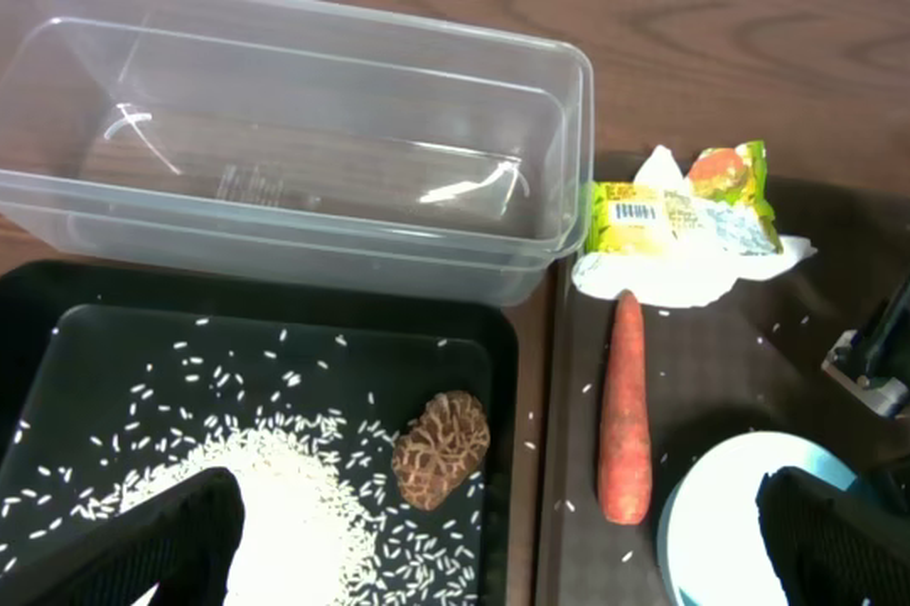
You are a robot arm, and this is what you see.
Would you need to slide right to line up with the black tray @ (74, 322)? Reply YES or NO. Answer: NO.
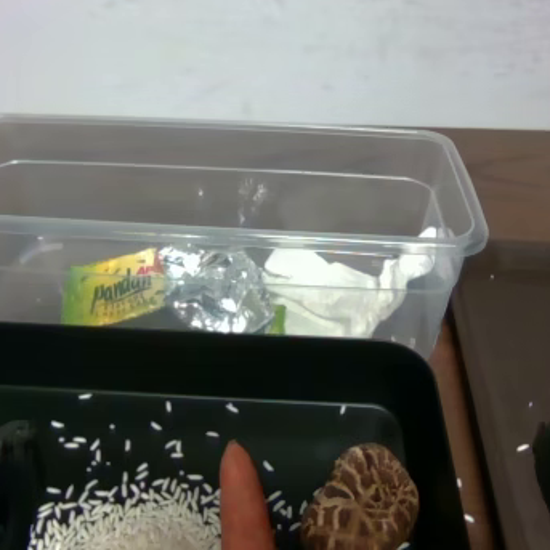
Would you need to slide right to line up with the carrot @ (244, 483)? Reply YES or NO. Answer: NO.
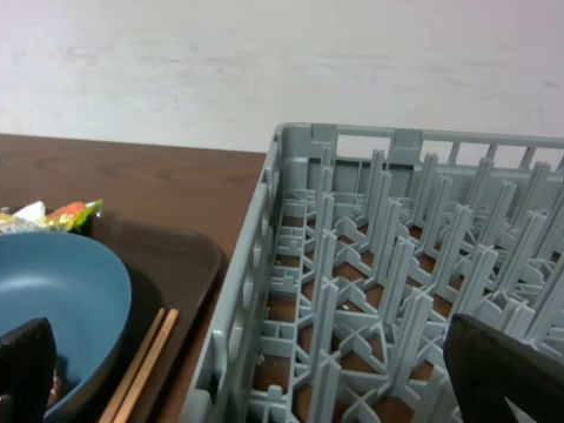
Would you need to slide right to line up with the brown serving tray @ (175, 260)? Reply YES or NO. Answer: NO.
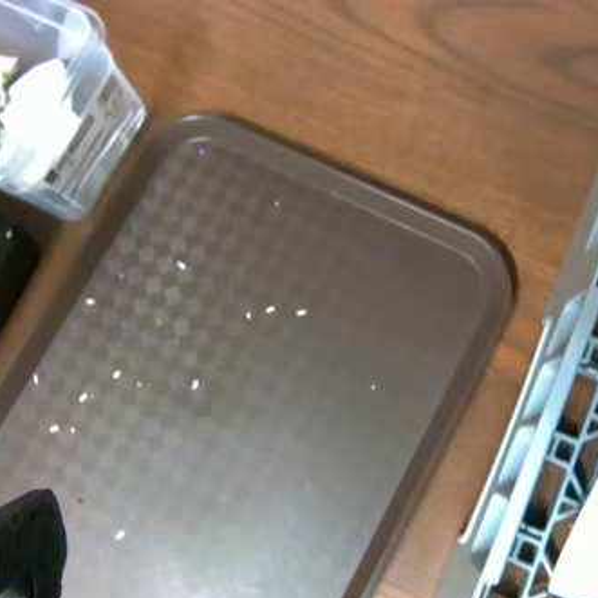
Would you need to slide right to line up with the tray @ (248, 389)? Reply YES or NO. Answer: NO.
